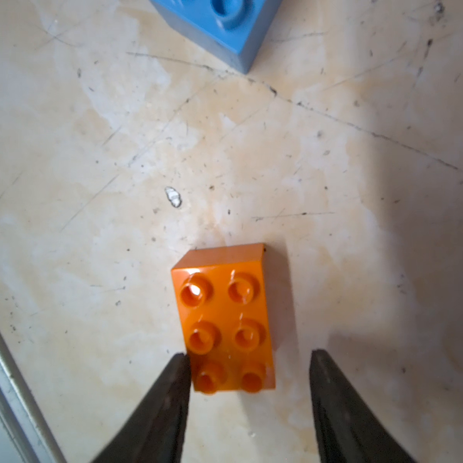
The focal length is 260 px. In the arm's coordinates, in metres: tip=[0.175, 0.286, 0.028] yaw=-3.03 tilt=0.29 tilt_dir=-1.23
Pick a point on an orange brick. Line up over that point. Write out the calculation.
Orange brick: at (226, 317)
Spot straight below the gripper: (246, 376)
Error right in the image ~ -0.008 m
Error up in the image ~ 0.022 m
Image right, in the arm's axes = (cos(yaw), sin(yaw)) = (cos(-3.03), sin(-3.03)) = (-0.994, -0.111)
Image up, in the arm's axes = (-sin(yaw), cos(yaw)) = (0.111, -0.994)
Move = error right * image right + error up * image up = -0.008 * (-0.994, -0.111) + 0.022 * (0.111, -0.994) = (0.010, -0.021) m
Goal = tip + move = (0.175, 0.286) + (0.010, -0.021) = (0.185, 0.265) m
Length of the move = sqrt(0.010**2 + (-0.021)**2) = 0.023 m
Already lined up (within 0.02 m)? 0.023 >= 0.02, so no
